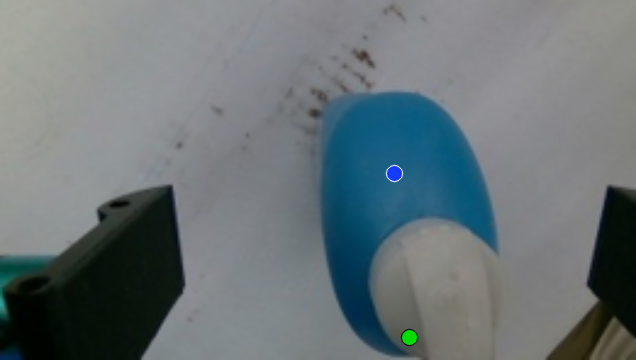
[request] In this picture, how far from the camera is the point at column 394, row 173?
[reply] 124 mm
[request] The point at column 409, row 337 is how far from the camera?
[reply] 103 mm
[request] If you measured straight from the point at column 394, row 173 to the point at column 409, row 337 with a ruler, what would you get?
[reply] 44 mm
